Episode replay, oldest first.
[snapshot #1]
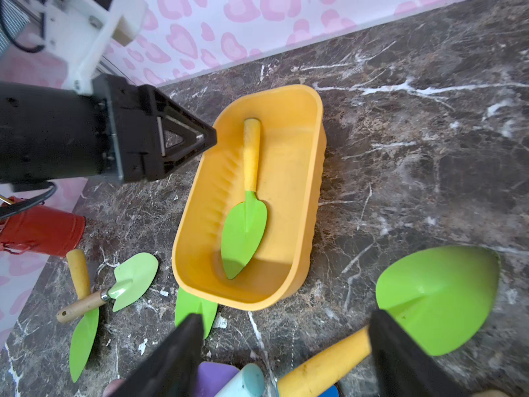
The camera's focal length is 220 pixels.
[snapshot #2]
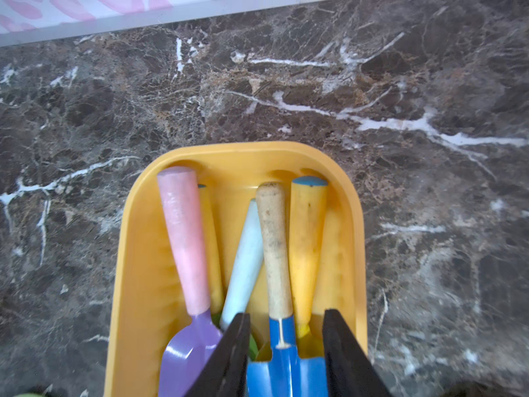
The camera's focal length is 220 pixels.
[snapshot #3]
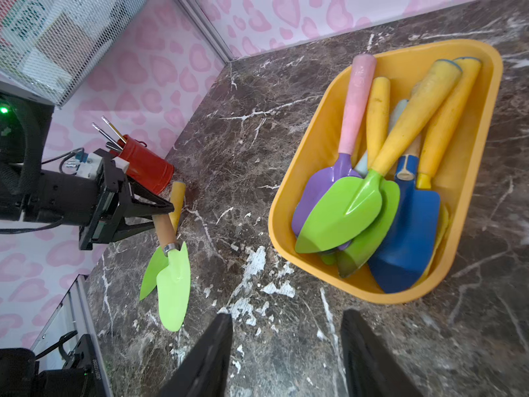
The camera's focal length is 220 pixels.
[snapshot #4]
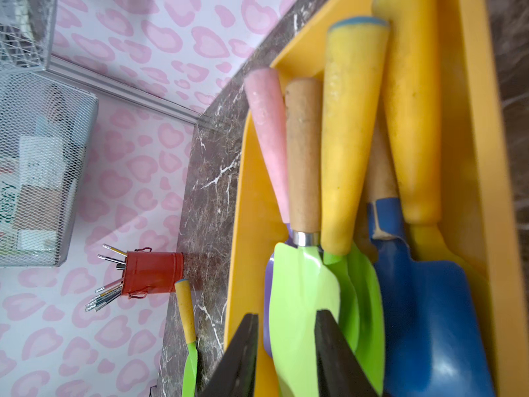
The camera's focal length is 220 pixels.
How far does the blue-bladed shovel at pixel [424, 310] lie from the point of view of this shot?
98 mm

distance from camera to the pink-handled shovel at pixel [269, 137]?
156 mm

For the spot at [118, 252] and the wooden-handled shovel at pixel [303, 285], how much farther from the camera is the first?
403 mm

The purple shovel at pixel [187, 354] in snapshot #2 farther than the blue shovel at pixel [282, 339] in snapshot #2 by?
28 mm

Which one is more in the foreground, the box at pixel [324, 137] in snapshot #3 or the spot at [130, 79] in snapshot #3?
The box at pixel [324, 137] in snapshot #3

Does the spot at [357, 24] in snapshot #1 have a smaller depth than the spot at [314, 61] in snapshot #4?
No

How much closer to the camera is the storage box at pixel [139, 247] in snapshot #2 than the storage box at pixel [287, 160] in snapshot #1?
146 mm

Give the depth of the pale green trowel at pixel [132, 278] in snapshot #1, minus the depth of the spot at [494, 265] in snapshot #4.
332 mm

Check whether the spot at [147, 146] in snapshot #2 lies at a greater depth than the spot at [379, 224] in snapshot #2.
Yes

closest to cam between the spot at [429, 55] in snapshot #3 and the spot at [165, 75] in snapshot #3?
The spot at [429, 55] in snapshot #3

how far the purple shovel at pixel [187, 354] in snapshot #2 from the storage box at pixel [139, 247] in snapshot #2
87 mm

